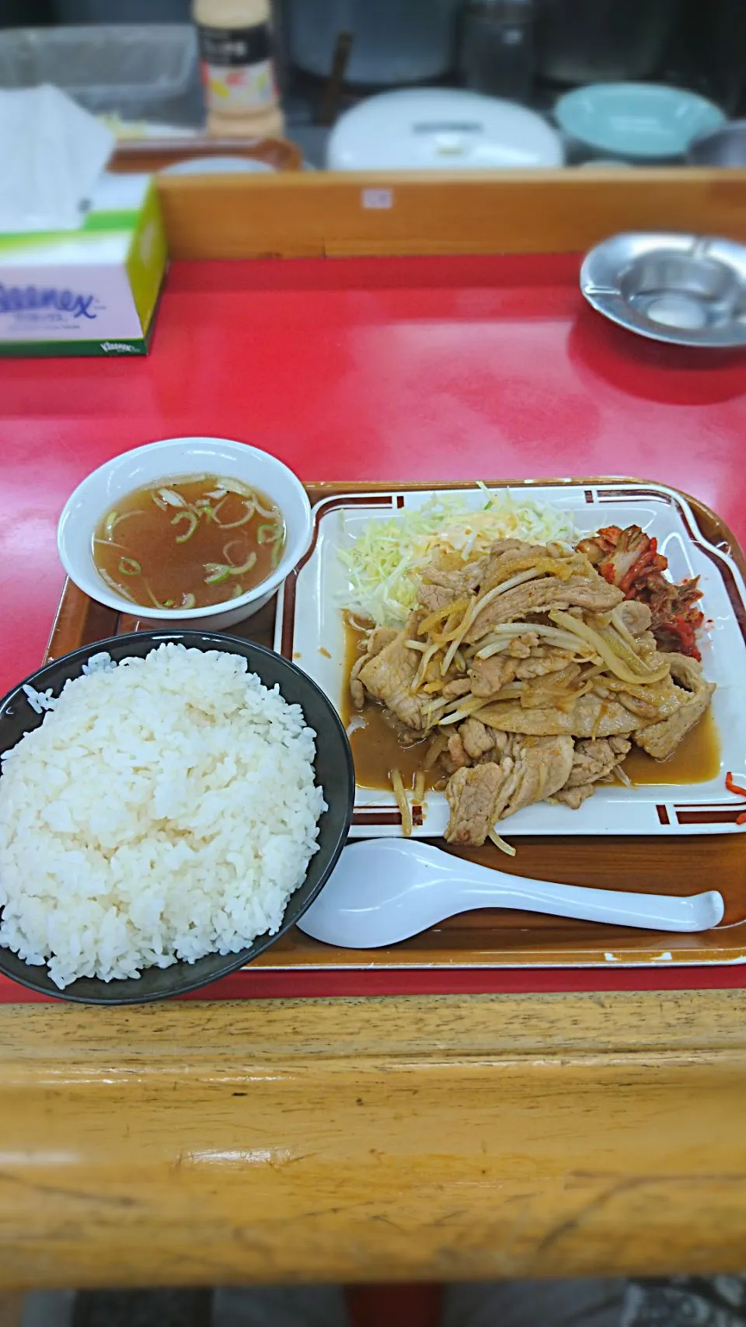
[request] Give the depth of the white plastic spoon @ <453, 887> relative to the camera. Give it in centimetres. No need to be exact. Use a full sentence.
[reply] The estimated depth of the white plastic spoon @ <453, 887> from the camera is 36cm.
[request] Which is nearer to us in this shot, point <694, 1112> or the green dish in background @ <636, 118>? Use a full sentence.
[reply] Of point <694, 1112> and the green dish in background @ <636, 118>, the one in front from the camera's view is point <694, 1112>.
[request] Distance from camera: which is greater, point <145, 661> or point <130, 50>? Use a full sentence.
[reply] When point <145, 661> and point <130, 50> are compared by camera distance, the farther is point <130, 50>.
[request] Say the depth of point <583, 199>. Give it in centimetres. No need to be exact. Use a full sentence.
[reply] In camera coordinates, point <583, 199> has a depth of 61cm.
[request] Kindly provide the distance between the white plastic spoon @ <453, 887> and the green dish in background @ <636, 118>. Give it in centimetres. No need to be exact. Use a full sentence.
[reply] The Euclidean distance from the white plastic spoon @ <453, 887> to the green dish in background @ <636, 118> measures 92cm.
